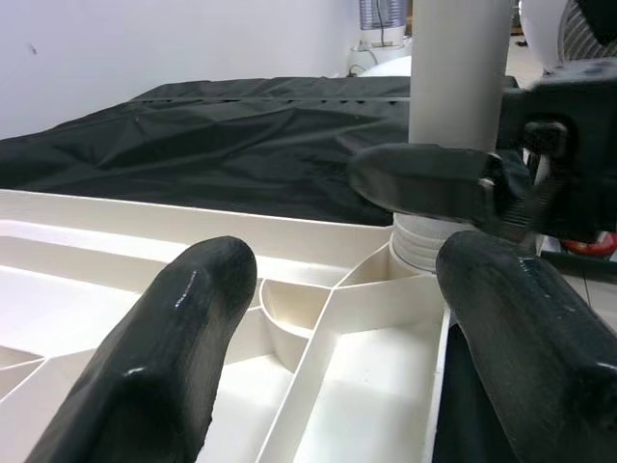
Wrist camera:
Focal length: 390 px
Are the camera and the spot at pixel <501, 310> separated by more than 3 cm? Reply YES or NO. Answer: YES
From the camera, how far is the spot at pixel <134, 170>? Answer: 33.5 cm
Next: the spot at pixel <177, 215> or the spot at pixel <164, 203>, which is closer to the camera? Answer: the spot at pixel <177, 215>
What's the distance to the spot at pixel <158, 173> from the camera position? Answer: 32.4 cm
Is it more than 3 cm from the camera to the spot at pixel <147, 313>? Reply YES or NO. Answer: YES
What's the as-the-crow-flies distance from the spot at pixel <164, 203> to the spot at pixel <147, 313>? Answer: 23.5 cm
